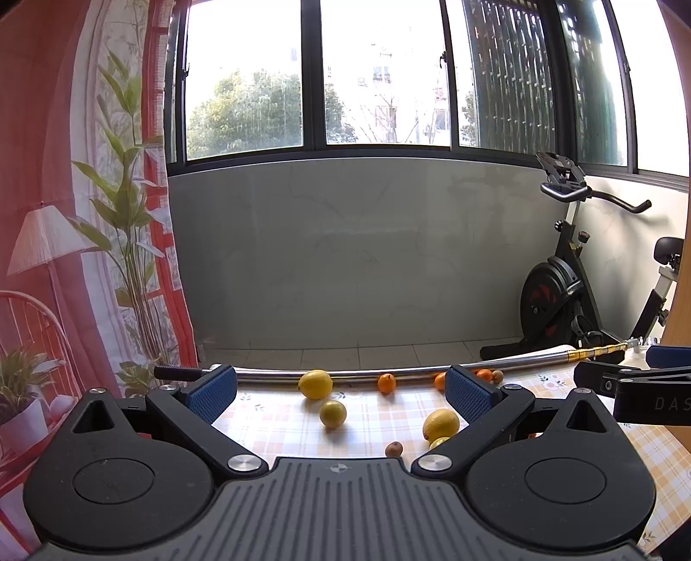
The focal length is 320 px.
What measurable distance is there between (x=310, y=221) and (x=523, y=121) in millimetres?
1319

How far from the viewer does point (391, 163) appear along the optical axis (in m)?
1.36

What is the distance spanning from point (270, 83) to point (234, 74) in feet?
0.71

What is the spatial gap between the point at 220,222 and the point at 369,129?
866 millimetres

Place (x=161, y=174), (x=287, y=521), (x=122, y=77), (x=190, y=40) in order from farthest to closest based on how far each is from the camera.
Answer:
1. (x=190, y=40)
2. (x=161, y=174)
3. (x=122, y=77)
4. (x=287, y=521)

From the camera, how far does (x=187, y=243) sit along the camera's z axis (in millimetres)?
1543

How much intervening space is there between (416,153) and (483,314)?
0.89m

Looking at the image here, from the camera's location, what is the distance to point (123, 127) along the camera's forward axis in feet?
2.16

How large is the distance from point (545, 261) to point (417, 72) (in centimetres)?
117.5

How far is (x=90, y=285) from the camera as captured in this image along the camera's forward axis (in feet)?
2.11

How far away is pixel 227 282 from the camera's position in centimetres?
160.5

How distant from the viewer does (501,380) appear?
0.60m

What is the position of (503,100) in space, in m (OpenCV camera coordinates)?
(0.895, -1.042, 1.364)

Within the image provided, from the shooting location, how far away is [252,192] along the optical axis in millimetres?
1445

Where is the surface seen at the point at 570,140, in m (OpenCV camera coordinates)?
(1.323, -0.865, 1.342)

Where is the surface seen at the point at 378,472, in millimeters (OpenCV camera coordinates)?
(8, 37, 59)

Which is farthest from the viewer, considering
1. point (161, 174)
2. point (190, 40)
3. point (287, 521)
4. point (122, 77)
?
point (190, 40)

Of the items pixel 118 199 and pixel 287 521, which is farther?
pixel 118 199

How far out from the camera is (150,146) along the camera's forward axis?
0.78 meters

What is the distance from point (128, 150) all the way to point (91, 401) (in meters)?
0.91

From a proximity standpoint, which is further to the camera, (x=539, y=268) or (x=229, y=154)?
(x=229, y=154)

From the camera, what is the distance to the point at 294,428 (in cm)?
53.6
